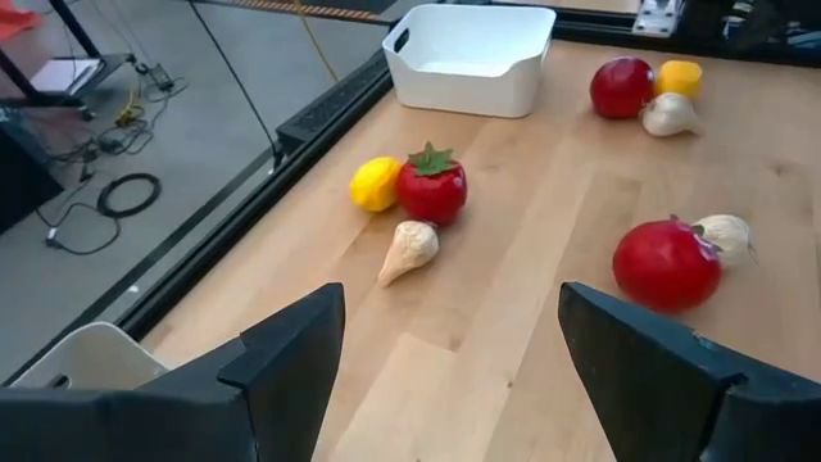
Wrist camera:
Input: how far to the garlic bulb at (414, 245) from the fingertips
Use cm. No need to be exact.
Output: 25 cm.
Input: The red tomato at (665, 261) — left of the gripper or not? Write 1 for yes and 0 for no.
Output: 0
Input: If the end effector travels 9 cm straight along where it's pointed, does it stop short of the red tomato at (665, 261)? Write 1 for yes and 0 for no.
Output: 1
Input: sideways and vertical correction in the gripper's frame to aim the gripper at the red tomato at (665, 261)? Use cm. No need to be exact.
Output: 17 cm right, 6 cm down.
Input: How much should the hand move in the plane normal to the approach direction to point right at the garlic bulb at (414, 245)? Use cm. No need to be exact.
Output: 1 cm left, 8 cm down.
